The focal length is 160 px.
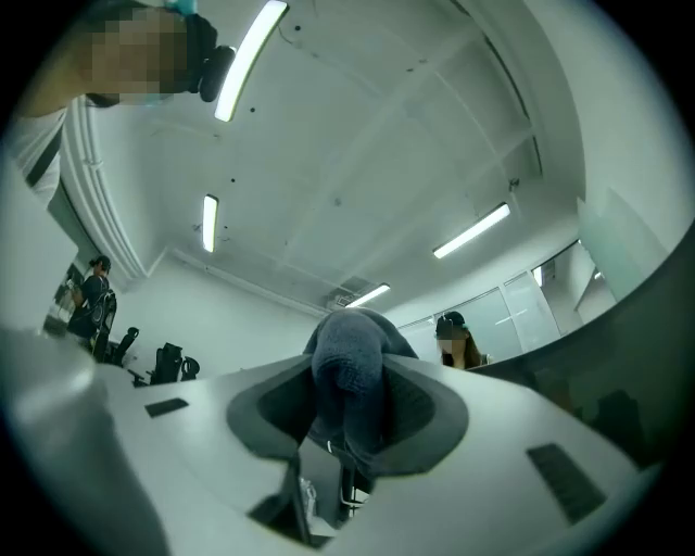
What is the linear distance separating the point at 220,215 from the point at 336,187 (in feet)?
7.15

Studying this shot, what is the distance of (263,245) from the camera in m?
3.09

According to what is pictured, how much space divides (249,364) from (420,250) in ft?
13.66

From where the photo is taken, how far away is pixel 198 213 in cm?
240.5

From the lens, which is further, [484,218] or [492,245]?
[492,245]

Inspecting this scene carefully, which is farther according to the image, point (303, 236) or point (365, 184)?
point (303, 236)

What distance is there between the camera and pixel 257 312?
3316 mm

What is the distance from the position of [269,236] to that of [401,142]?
2633 mm

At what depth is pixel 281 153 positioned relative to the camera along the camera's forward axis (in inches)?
70.14

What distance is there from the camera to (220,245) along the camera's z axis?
307.1cm

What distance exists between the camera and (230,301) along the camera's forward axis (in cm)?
304.3

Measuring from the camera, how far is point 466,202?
2187mm

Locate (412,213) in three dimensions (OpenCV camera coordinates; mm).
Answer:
(1057, -988, 2443)

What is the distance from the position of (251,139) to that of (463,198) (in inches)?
124.93

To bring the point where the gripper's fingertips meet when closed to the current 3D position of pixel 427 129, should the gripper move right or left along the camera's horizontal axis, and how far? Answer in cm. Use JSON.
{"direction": "right", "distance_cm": 99.8}

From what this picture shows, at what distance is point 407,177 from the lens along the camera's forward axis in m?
2.04

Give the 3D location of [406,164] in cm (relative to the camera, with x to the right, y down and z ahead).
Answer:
(81.3, -148.7, 189.3)

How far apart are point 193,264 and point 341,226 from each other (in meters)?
3.19

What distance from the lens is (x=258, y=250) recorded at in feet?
10.44

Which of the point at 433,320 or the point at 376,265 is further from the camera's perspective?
the point at 376,265

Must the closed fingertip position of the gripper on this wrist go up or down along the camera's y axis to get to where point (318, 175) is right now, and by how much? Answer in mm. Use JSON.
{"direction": "up", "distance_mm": 1430}

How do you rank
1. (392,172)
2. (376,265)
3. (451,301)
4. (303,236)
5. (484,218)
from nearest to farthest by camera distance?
(484,218), (392,172), (451,301), (303,236), (376,265)

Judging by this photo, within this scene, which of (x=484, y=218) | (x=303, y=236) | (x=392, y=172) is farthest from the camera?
(x=303, y=236)

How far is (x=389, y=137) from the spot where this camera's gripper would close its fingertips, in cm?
237.3

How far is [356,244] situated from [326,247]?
23.37 inches

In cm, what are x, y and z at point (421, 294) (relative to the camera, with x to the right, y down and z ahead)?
(145.7, 39.0, 298.4)

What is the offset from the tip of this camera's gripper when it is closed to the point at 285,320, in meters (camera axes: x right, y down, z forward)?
(-1.417, 1.022, 3.493)
